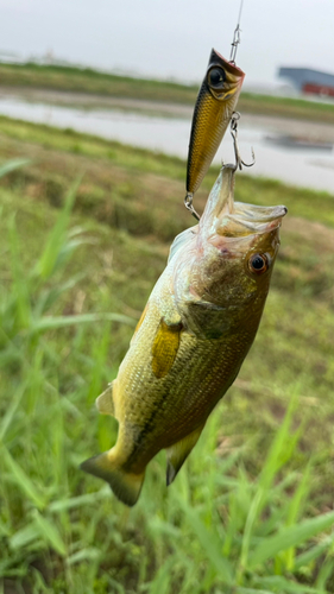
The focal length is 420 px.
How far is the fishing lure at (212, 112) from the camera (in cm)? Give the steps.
Endpoints: (228, 61), (189, 192)
True span ≈ 5.8 cm
Span in the image = √((228 - 189)² + (192 - 61)²) = 137 px
Depth = focal length × true span / span in the image = 420 × 5.8 / 137 = 17.8 cm
